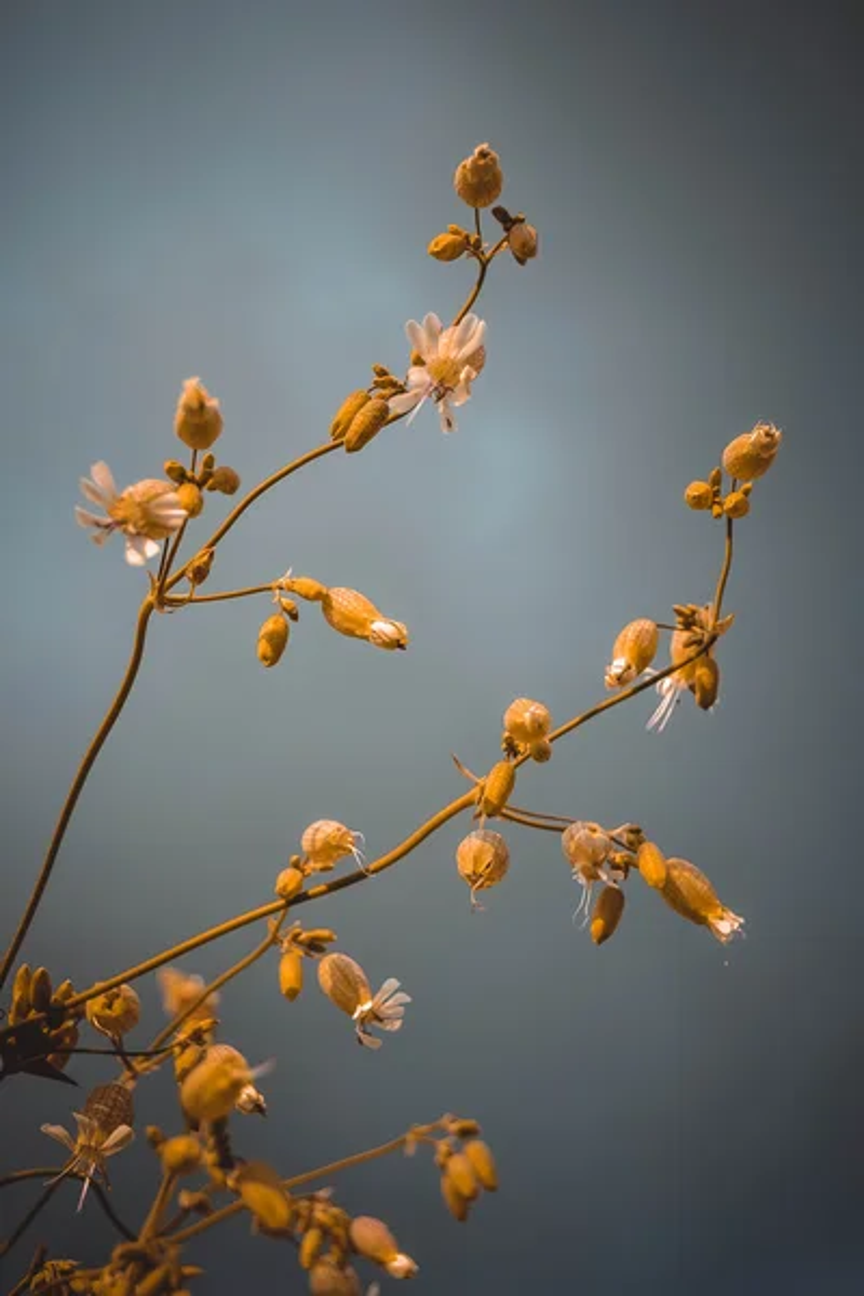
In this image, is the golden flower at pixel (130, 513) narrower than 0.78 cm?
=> no
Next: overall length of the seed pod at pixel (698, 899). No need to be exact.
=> around 2 cm
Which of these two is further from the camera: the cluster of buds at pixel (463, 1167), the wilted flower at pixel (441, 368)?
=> the wilted flower
